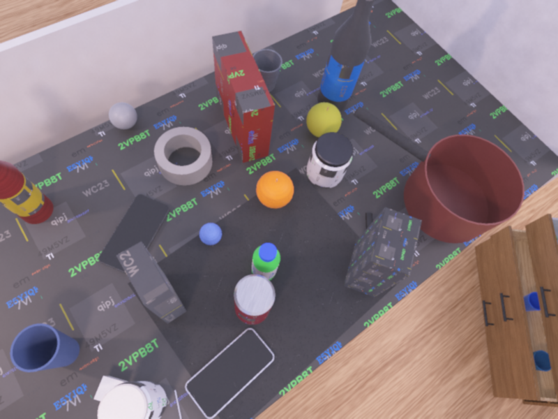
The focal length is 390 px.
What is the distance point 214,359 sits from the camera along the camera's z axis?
682 mm

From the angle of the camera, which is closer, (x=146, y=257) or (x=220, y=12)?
(x=146, y=257)

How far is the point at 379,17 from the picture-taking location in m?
1.081

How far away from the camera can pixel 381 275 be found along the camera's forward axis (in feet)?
2.116

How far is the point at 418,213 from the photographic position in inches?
31.84

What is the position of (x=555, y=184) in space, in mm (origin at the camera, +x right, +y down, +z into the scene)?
(1417, -130, 1992)

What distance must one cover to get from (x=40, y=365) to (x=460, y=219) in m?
0.758

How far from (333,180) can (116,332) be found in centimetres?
50.8

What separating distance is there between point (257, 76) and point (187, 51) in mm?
434

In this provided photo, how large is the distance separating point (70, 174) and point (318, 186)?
520 millimetres

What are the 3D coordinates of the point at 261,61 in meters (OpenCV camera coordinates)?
(-0.042, -0.348, 0.911)

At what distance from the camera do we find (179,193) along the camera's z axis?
32.01 inches

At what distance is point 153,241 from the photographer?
0.767m

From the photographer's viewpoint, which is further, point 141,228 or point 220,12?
point 220,12

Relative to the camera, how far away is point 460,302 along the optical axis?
1.694m

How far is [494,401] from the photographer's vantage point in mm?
1546

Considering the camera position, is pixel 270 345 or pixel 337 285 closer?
pixel 270 345
